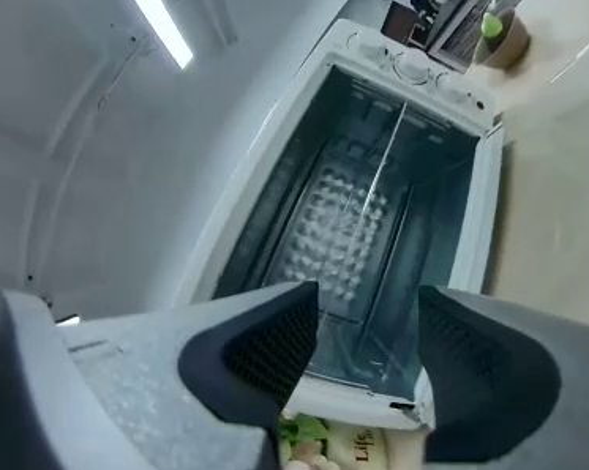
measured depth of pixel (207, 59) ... 10.3 feet
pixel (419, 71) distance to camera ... 0.7 feet
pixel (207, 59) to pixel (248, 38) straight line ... 2.5 feet
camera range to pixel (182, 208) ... 10.9 feet
